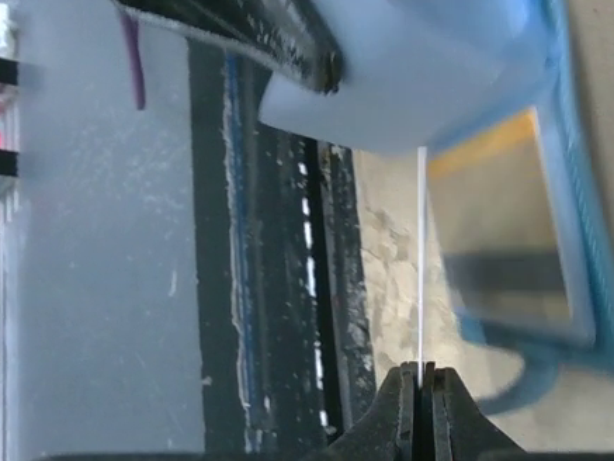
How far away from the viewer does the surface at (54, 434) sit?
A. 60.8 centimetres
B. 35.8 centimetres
A. 60.8 centimetres
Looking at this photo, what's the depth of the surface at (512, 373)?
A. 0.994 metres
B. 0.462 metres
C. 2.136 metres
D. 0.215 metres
D. 0.215 metres
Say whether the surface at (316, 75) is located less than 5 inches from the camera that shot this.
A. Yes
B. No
B. No
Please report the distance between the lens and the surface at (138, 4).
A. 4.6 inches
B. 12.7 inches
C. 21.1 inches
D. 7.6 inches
D. 7.6 inches
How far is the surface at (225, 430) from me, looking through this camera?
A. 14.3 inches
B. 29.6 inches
A. 14.3 inches
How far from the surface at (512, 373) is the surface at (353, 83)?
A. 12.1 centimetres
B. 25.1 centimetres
A. 12.1 centimetres
